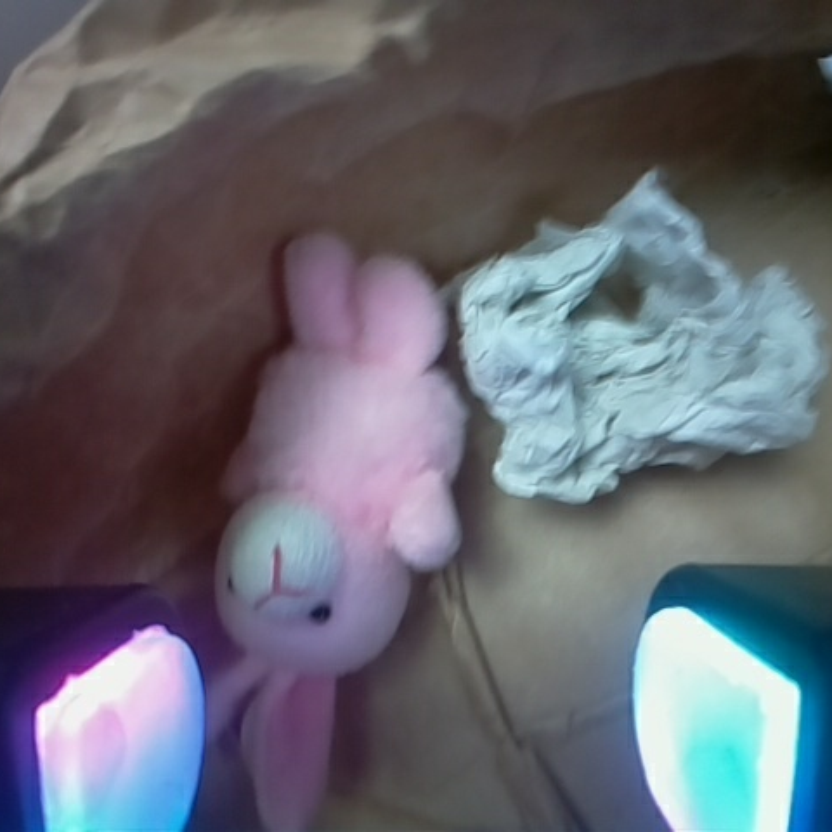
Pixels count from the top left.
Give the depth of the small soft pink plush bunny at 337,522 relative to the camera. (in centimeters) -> 9.5
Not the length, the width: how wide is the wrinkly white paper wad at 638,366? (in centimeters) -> 4.8
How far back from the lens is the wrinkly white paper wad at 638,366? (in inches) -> 4.0
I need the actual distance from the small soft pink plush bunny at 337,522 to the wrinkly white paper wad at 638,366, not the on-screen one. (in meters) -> 0.059
